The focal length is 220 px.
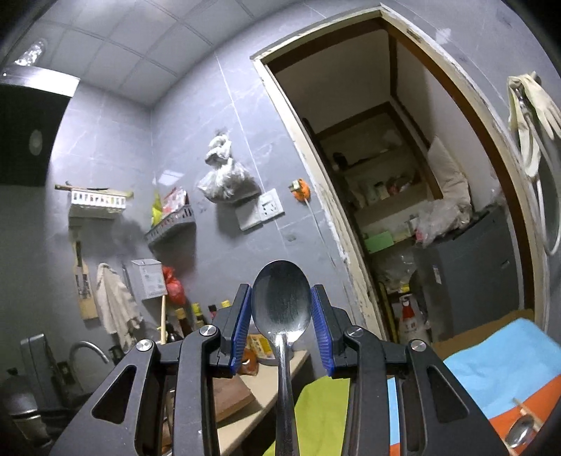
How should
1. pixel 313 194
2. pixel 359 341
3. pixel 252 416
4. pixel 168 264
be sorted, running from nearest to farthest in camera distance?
1. pixel 359 341
2. pixel 252 416
3. pixel 313 194
4. pixel 168 264

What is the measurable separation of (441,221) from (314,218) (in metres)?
0.749

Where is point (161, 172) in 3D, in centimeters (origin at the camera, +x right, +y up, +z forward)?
(-60.9, 32.2, 97.9)

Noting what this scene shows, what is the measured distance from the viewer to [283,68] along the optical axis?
0.843 meters

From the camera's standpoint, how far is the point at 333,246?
629 mm

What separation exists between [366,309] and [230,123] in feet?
2.776

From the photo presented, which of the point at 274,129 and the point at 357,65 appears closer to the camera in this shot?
the point at 274,129

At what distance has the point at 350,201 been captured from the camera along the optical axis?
1789 mm

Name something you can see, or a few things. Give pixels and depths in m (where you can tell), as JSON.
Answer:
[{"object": "cloth", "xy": [505, 354]}, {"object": "spoon", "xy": [281, 301], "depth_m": 0.116}]

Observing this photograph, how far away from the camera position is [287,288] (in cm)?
11.9

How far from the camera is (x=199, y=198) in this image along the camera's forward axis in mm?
848

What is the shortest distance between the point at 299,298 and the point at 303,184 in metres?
0.568

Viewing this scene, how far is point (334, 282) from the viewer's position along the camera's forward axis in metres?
0.624

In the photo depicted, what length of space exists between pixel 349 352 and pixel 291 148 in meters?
0.698

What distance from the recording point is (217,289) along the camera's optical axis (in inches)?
31.66

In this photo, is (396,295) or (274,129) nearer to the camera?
(274,129)

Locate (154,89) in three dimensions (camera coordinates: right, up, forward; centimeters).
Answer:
(-79.6, 92.5, 97.7)

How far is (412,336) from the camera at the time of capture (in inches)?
47.72
